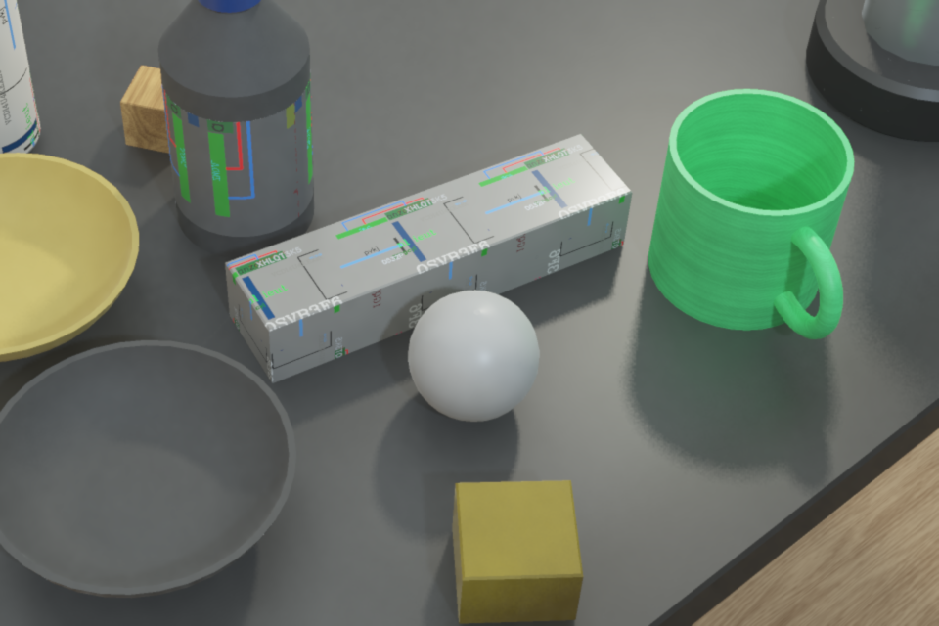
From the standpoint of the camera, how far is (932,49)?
85.8 centimetres

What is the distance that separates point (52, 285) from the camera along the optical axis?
0.778 metres

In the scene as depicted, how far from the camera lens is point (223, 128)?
0.738m

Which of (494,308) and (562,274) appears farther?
(562,274)

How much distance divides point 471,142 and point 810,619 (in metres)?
0.973

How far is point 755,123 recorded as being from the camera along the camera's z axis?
0.795 meters

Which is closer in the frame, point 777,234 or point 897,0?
point 777,234

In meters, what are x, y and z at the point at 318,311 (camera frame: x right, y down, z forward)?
(-0.066, -0.001, 0.731)

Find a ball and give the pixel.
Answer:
[473,355]

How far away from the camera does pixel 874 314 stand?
0.795 m

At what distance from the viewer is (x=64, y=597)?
67.3 centimetres

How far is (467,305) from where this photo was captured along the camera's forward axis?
0.711 m

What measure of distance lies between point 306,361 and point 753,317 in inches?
8.13

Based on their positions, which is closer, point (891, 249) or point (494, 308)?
point (494, 308)

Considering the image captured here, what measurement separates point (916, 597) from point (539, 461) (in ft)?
3.574

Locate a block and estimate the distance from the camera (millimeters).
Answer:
(516, 552), 657 millimeters

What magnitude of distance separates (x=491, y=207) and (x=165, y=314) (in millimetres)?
158

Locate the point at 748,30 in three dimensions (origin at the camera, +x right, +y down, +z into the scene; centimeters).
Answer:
(15.4, -15.6, 93.2)

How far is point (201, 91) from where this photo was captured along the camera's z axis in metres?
0.725
